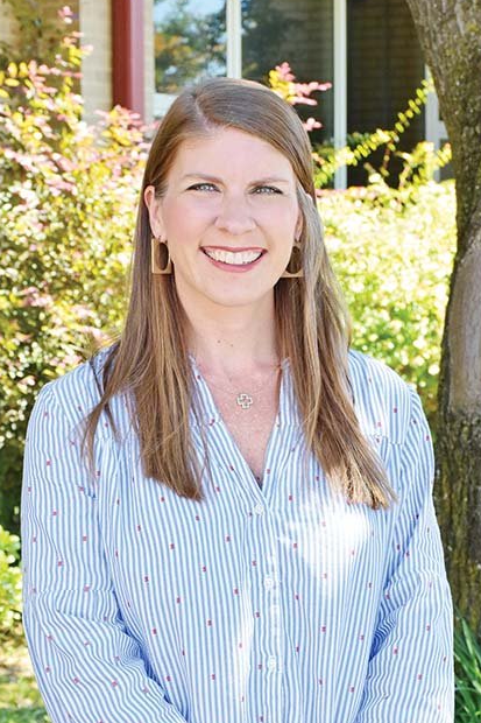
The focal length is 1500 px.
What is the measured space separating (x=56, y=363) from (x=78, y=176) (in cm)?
89

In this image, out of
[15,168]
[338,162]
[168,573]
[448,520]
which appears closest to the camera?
[168,573]

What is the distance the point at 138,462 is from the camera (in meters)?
2.26

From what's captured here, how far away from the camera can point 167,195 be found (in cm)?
239

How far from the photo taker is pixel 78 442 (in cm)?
224

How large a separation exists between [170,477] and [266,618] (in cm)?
25

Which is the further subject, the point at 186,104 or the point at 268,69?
the point at 268,69

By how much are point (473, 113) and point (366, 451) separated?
2012 mm

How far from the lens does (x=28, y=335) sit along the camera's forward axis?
23.5 feet

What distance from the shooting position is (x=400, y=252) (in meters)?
7.61

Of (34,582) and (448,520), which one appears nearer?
(34,582)

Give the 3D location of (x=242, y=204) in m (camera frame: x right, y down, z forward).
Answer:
(0.00, -0.24, 2.32)

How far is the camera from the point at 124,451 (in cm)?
226

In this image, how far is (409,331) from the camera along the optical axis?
7102mm

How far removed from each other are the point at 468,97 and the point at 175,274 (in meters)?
1.99

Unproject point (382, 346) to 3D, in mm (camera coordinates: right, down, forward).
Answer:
(670, -68, 7046)

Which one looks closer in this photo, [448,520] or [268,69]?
[448,520]

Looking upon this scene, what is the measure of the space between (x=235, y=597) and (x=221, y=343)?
1.45 ft

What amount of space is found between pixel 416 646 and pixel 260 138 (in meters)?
0.82

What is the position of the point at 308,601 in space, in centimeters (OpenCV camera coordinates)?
(10, 36, 222)

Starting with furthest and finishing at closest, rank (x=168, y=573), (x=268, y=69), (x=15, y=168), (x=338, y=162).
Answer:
(x=268, y=69)
(x=338, y=162)
(x=15, y=168)
(x=168, y=573)

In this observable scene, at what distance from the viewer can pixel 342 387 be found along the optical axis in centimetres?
242

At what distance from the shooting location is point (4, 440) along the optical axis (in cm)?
737
